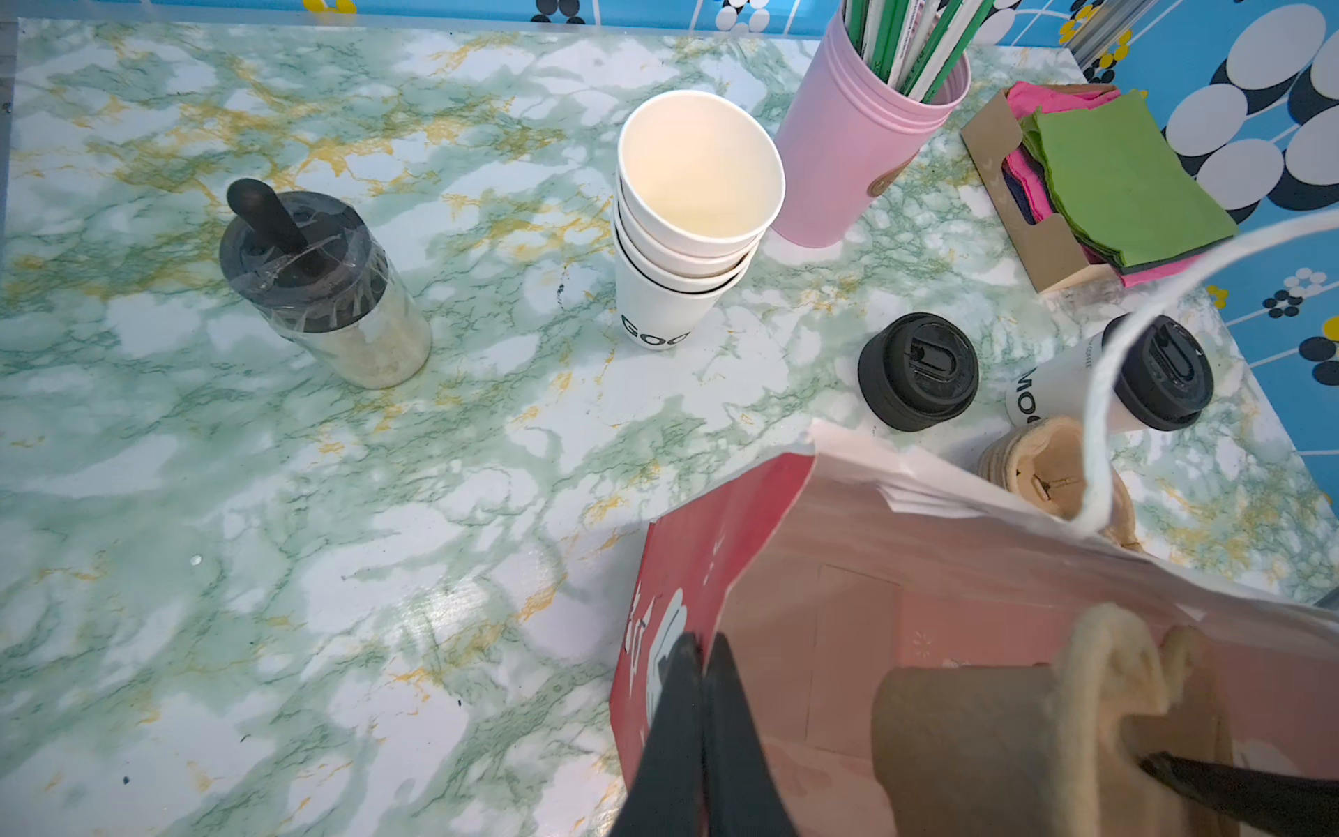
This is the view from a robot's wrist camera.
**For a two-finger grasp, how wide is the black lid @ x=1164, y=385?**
~6.9 cm

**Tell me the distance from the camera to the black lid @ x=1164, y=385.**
~34.3 cm

